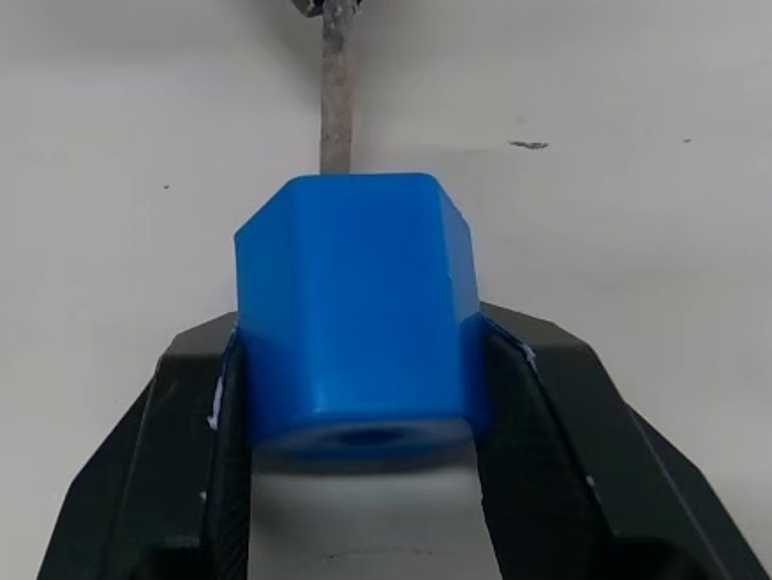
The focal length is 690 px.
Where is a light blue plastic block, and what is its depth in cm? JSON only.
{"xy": [355, 267], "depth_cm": 7.9}
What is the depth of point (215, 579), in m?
0.061
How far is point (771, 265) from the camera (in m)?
0.106
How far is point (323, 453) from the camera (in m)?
0.090
